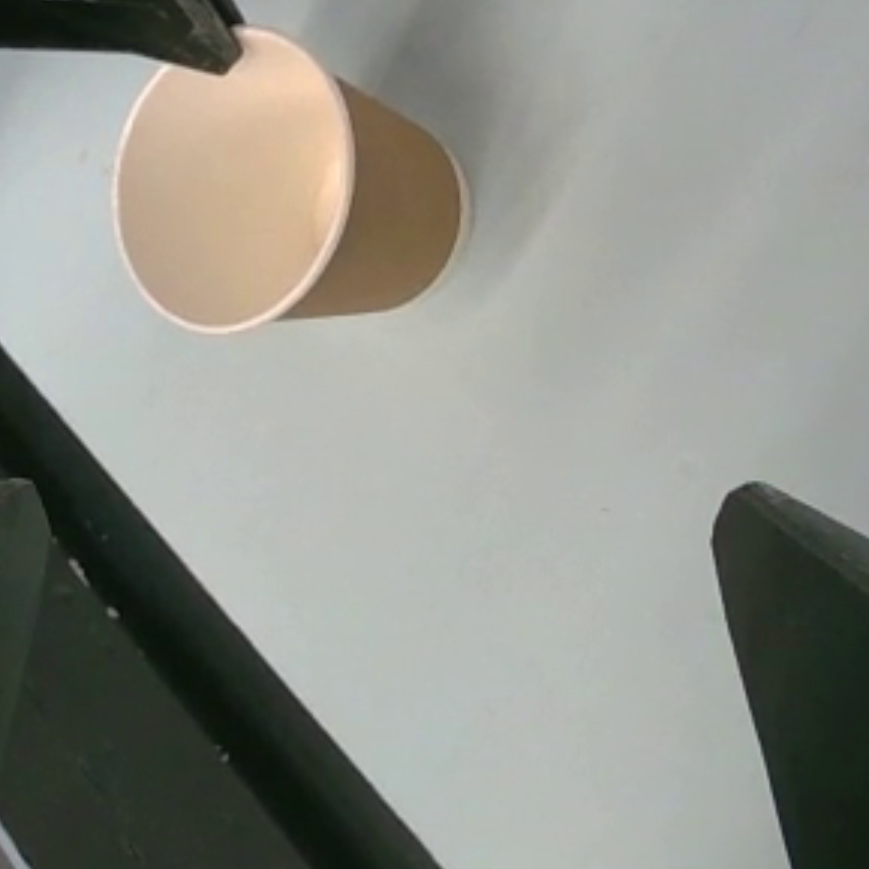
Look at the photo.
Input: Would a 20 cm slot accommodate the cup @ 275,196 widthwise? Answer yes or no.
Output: yes
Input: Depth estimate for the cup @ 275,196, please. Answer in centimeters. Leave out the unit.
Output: 39
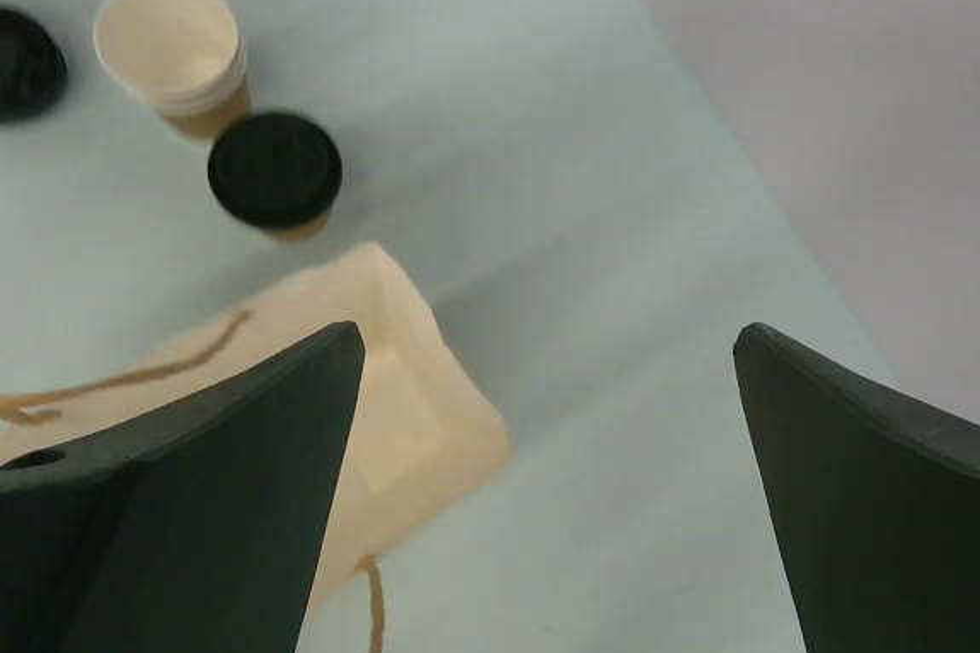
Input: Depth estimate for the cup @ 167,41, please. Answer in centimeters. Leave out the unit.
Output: 47
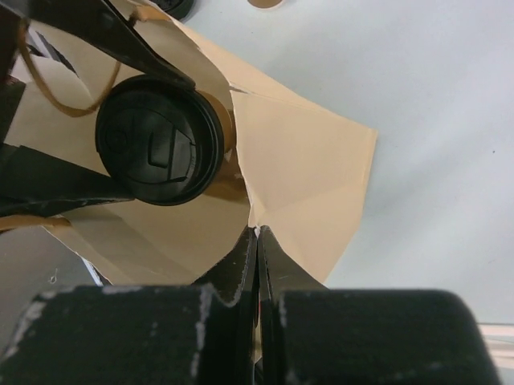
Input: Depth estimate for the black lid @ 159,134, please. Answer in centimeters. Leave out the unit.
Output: 20
